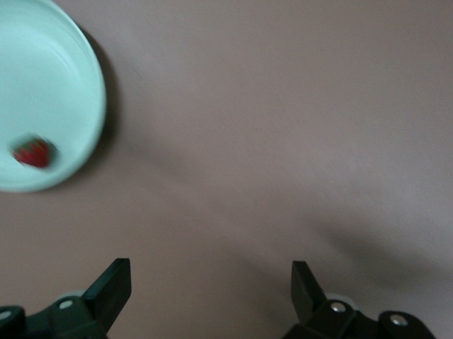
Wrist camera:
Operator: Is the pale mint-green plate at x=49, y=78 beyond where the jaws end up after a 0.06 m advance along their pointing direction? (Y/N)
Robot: Y.
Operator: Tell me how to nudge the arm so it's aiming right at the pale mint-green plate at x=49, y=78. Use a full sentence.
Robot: The end effector points straight at the pale mint-green plate at x=49, y=78 after shifting 0.179 m left and 0.150 m up.
